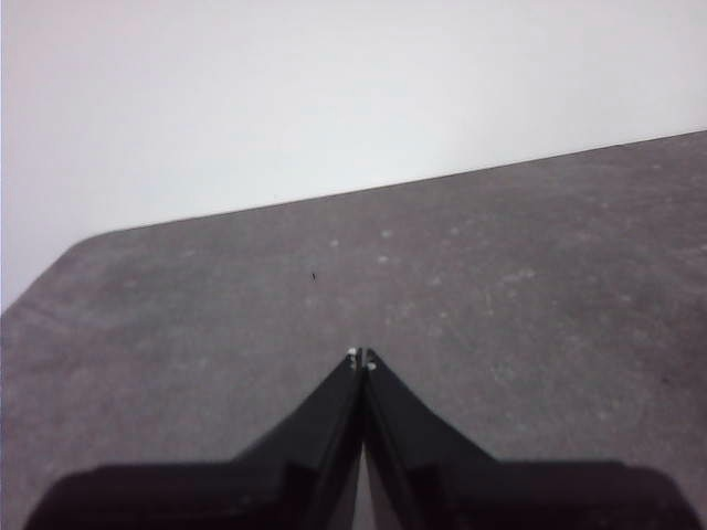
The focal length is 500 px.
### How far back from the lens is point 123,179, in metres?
About 0.741 metres.

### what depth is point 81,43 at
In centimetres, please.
About 66.2 centimetres.

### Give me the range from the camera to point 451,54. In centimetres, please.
About 72.6 centimetres.

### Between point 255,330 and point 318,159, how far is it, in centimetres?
About 38.2 centimetres.

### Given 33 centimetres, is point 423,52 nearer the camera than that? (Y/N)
N.

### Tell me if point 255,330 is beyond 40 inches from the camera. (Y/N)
N.

